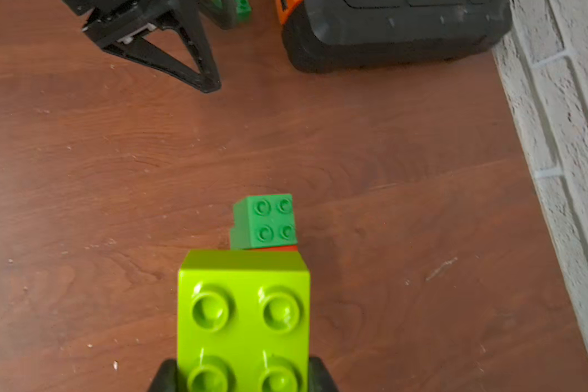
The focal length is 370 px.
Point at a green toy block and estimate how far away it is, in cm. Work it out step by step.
Pixel: (241, 291)
Edge pixels: (178, 379), (306, 379)
Apparent span = 306 - 178 = 128 px
True span ~ 3.0 cm
Depth = focal length * true span / apparent span = 370 * 3.0 / 128 = 8.7 cm
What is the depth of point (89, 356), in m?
0.318
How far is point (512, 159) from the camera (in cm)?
50.6
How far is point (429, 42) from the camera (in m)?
0.411
